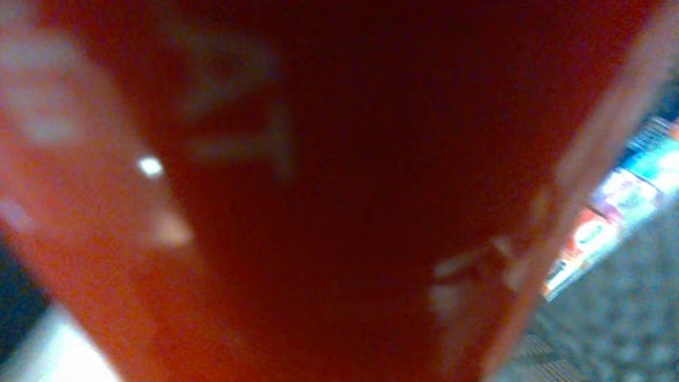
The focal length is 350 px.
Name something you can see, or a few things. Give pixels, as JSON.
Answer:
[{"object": "packs", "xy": [622, 196]}]

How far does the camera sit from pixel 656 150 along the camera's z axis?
372 mm
